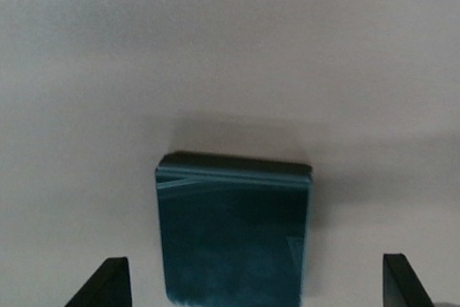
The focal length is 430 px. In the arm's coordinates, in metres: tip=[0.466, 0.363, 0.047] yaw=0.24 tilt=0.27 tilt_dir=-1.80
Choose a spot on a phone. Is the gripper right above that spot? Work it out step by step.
Phone: pixel (235, 234)
Spot straight below the gripper: (269, 214)
Error right in the picture ≈ -0.016 m
Error up in the picture ≈ -0.011 m
Picture right, in the arm's axes = (cos(yaw), sin(yaw)) = (cos(0.24), sin(0.24)) = (0.971, 0.238)
Picture up, in the arm's axes = (-sin(yaw), cos(yaw)) = (-0.238, 0.971)
Move = error right * picture right + error up * picture up = -0.016 * (0.971, 0.238) + (-0.011) * (-0.238, 0.971) = (-0.013, -0.014) m
New position = tip + move = (0.466, 0.363) + (-0.013, -0.014) = (0.453, 0.349) m
Distance to move = sqrt((-0.013)^2 + (-0.014)^2) = 0.019 m
Lined up (within 0.02 m)? 0.019 < 0.02, so yes
